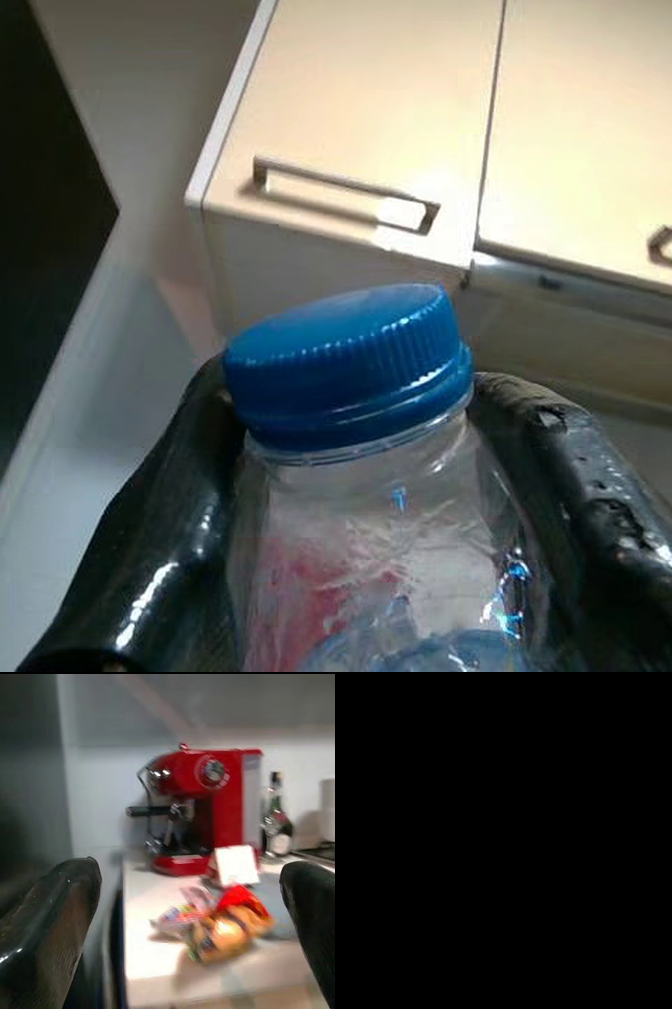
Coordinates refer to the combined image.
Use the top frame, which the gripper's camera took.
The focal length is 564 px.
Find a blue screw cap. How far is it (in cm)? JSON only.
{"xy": [344, 364], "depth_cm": 6.3}
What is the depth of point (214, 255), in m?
0.64
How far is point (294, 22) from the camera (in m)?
0.63
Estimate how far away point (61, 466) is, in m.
0.72
